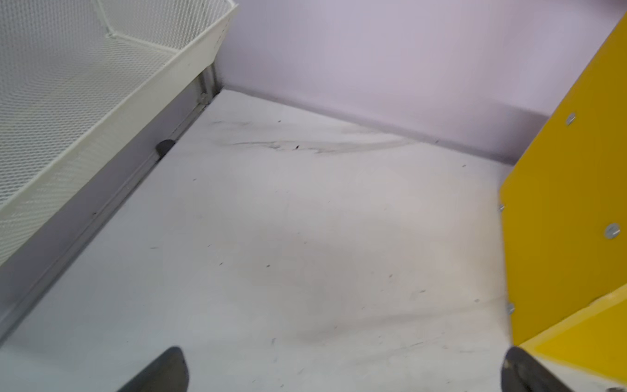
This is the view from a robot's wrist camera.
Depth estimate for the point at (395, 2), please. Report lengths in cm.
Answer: 37.2 cm.
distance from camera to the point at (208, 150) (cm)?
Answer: 42.3 cm.
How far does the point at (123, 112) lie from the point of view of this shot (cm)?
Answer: 20.0 cm.
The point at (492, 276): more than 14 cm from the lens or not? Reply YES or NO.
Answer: YES.
